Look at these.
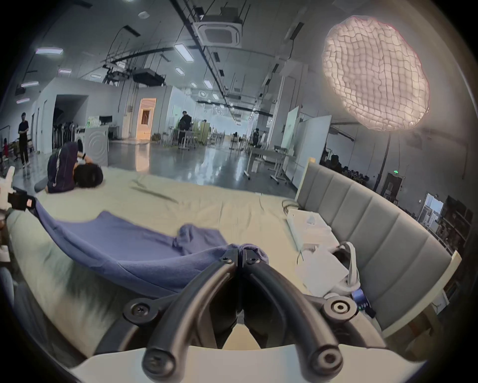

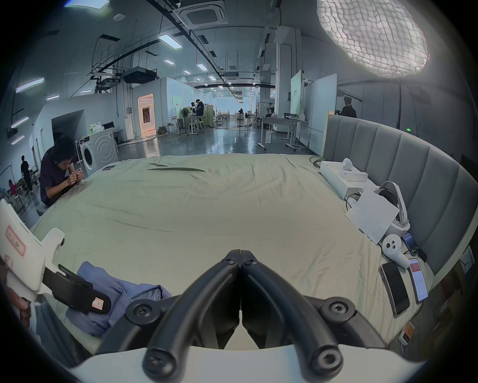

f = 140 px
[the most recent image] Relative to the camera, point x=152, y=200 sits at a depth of 47.9 cm.
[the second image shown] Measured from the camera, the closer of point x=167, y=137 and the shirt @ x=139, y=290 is the shirt @ x=139, y=290.
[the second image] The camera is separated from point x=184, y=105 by 587.4 cm.
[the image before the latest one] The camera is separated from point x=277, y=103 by 514.3 cm.
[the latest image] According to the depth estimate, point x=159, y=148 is 370.4 cm from the camera.
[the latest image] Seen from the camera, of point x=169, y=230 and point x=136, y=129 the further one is point x=136, y=129.
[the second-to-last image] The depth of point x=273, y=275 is 7.0 cm.
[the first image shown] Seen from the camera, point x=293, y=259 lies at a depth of 51.9 cm.
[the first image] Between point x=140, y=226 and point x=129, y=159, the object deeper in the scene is point x=129, y=159.
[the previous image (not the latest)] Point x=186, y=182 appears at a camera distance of 102.4 cm.
